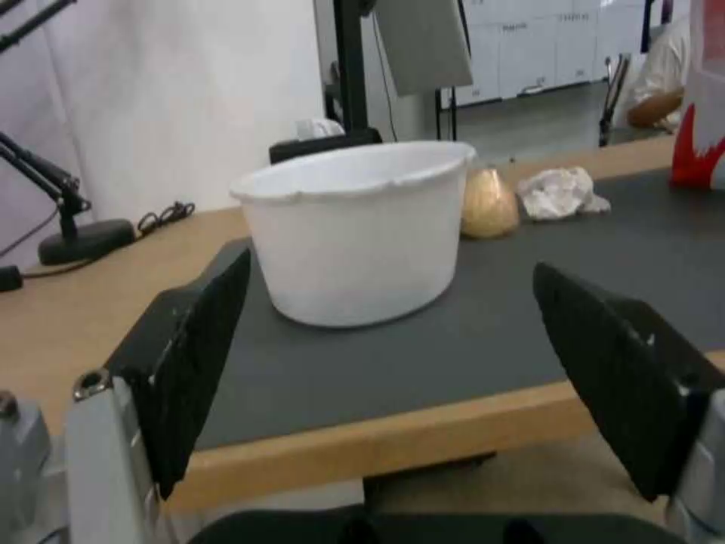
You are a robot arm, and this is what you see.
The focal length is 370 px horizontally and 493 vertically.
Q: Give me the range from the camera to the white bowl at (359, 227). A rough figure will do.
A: about 263 mm
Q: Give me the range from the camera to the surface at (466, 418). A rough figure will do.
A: about 213 mm
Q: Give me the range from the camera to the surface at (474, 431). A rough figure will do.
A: about 215 mm
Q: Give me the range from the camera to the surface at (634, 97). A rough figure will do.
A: about 1856 mm
